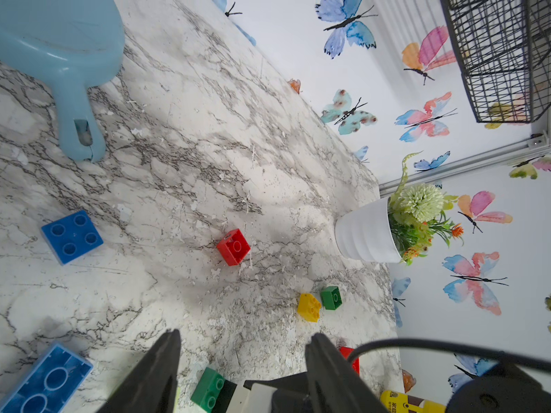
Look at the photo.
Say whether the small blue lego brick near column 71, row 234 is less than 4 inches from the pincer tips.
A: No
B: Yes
A
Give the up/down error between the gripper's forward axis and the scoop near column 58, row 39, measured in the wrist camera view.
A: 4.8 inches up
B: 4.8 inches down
A
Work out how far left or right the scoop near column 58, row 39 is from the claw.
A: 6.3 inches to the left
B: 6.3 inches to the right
A
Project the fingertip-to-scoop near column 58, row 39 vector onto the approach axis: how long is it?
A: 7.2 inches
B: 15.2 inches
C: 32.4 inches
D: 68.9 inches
A
